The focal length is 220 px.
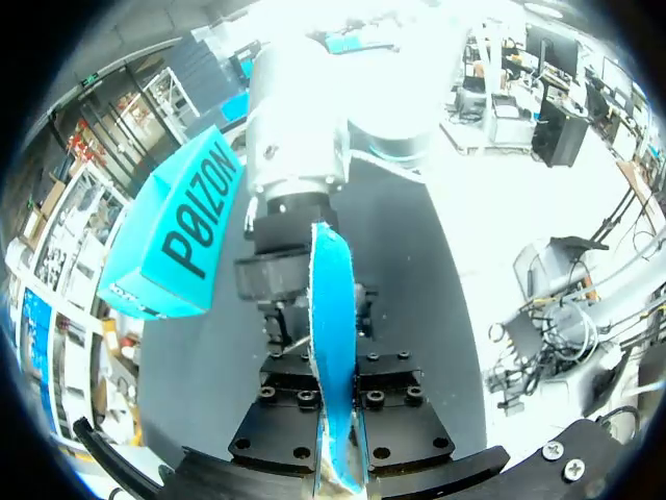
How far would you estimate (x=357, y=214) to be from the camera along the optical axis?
33.7 cm

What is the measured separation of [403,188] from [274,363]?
332 mm

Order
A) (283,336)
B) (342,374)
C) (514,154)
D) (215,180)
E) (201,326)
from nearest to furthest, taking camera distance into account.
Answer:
(342,374) < (283,336) < (201,326) < (215,180) < (514,154)

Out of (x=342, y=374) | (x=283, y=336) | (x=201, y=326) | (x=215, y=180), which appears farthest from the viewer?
(x=215, y=180)

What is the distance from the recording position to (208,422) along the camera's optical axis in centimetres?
22.0

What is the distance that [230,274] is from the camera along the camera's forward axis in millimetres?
342

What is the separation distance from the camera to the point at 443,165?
133.8 cm

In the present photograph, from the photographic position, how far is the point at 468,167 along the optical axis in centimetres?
127.8

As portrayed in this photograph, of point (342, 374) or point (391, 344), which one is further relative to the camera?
point (391, 344)

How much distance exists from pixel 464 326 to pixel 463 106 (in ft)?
6.735

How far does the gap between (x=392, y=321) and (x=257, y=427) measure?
8.56 inches

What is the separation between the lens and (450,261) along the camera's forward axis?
10.45 inches

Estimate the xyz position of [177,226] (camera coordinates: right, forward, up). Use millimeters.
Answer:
(-266, 288, 49)

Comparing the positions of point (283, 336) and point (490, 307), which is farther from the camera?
point (490, 307)

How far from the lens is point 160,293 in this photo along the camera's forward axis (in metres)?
0.254

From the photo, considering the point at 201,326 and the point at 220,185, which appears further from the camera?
the point at 220,185

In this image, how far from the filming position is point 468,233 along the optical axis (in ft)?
3.397

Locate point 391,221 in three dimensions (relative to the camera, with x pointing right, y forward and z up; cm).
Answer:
(7.7, 31.7, 5.1)

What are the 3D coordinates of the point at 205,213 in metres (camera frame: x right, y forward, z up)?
(-0.255, 0.359, 0.082)

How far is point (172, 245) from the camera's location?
0.273m

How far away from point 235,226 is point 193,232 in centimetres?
9.3

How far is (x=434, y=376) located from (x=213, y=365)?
1.009 ft

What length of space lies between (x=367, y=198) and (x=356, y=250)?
9.9 centimetres
